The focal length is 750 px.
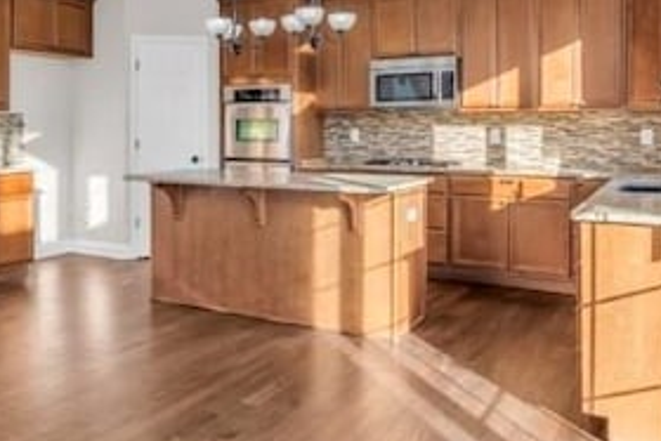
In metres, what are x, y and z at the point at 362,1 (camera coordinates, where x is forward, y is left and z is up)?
(6.32, -0.26, 1.88)

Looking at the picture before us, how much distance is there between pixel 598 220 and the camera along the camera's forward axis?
9.82 ft

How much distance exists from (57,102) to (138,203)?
4.00 ft

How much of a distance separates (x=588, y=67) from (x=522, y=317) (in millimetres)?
1935

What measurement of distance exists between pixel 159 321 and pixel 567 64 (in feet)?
11.3

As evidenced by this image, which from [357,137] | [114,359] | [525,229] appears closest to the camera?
[114,359]

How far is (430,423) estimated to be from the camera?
3263 mm

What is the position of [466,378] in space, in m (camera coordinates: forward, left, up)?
(3.83, -0.62, -0.73)

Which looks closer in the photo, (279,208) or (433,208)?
(279,208)

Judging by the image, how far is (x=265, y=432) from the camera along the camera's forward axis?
3.10 meters

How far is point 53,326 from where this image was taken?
4.47 m

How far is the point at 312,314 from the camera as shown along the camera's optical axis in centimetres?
458

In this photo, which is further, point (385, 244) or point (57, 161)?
point (57, 161)

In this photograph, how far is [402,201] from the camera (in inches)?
181

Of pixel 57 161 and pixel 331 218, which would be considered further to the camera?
pixel 57 161

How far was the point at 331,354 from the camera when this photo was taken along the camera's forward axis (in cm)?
410

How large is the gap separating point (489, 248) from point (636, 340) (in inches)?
111

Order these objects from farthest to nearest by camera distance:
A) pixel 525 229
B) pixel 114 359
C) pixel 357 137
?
pixel 357 137, pixel 525 229, pixel 114 359

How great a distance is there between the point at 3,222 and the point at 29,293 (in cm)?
67

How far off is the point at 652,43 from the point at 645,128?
737 millimetres

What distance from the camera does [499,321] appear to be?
490cm

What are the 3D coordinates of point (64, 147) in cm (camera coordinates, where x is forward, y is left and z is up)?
(676, 248, 68)

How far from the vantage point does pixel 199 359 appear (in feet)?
12.9
